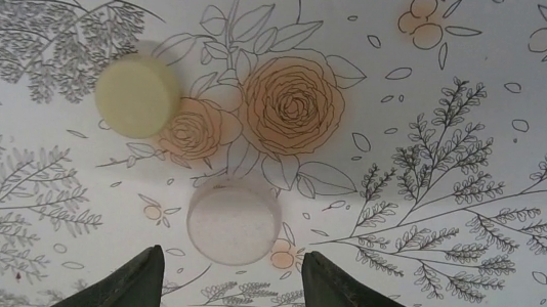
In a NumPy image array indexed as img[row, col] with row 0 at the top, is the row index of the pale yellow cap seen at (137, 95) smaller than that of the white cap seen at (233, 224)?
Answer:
Yes.
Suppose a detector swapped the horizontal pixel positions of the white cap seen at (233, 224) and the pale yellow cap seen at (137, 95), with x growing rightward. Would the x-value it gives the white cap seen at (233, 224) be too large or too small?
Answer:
Too small.
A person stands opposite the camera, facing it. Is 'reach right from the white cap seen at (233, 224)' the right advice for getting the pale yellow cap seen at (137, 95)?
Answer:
Yes.
